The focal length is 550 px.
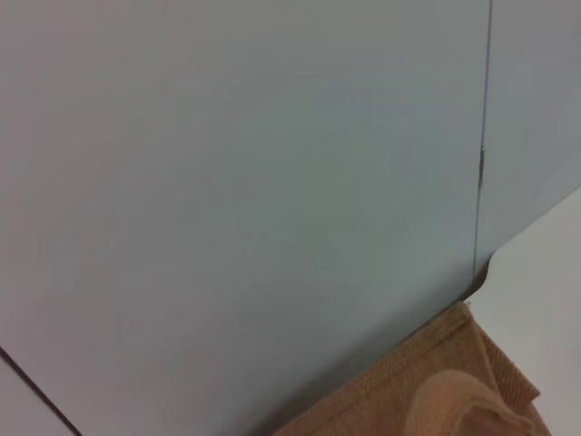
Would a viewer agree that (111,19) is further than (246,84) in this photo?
No

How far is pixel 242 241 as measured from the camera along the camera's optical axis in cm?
37.3

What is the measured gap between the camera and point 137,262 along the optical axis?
1.084 feet

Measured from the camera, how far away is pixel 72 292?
31.4cm

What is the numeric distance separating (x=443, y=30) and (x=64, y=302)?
30.8 cm

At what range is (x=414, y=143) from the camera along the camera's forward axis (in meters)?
0.434

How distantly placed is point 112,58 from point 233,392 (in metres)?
0.282

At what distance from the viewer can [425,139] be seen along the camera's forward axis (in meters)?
0.440

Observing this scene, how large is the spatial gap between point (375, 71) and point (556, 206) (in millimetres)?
373

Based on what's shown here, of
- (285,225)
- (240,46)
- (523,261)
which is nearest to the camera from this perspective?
(240,46)

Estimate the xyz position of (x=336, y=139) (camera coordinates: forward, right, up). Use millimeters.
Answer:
(382, 36, 56)

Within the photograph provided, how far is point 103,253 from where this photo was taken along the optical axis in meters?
0.314

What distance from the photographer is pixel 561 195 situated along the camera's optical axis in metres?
0.635

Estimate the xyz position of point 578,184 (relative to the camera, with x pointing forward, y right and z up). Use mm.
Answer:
(651, 343, 41)

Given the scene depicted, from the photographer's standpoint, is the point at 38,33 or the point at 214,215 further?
the point at 214,215

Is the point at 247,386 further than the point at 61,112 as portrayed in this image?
Yes

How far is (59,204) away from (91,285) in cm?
5.6

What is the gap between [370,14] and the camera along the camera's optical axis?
0.349 metres

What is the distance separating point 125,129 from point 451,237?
1.157ft

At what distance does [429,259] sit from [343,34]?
0.262m

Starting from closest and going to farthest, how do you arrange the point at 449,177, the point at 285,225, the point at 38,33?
the point at 38,33
the point at 285,225
the point at 449,177

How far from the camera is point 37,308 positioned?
30.6 cm

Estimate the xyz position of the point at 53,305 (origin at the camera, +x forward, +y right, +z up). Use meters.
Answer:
(0.310, -0.129, -0.047)
